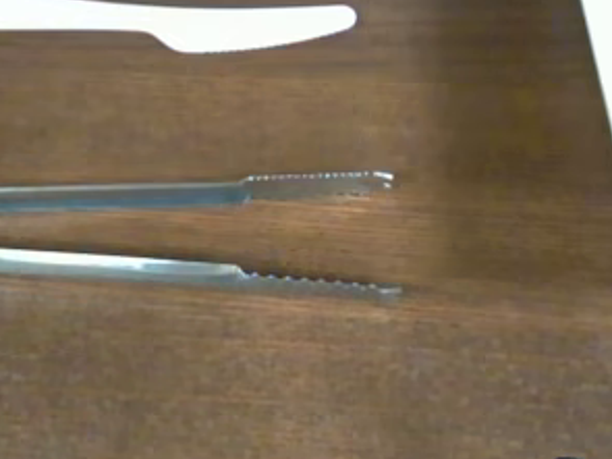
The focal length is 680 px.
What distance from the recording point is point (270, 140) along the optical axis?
24.4 centimetres

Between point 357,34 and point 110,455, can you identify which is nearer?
point 110,455

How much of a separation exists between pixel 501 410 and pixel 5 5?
25.0 cm

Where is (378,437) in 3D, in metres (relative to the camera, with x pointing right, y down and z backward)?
(0.020, 0.059, -0.193)

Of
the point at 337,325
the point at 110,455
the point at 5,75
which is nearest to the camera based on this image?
the point at 110,455

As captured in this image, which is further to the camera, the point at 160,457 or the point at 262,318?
the point at 262,318

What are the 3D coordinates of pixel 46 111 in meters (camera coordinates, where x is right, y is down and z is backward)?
(-0.100, -0.046, -0.251)

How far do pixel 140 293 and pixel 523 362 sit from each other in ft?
0.390

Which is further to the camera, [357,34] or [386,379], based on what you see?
[357,34]

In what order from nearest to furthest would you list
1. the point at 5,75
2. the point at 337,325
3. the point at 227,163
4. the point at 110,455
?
the point at 110,455 < the point at 337,325 < the point at 227,163 < the point at 5,75

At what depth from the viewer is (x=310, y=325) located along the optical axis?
0.209 meters

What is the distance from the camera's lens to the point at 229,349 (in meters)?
0.205

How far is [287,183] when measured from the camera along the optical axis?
23.5cm

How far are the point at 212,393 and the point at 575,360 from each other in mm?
107

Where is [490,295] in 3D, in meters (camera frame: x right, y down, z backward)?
(0.056, 0.021, -0.215)

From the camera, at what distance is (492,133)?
24.5cm

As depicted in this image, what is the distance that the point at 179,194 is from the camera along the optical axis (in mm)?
232

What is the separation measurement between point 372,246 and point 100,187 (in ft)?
0.316

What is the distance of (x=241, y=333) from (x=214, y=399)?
0.022 metres

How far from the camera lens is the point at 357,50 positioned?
264 millimetres

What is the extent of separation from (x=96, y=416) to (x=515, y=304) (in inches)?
5.18

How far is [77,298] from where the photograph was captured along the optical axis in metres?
0.213

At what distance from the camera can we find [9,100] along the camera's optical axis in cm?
25.4
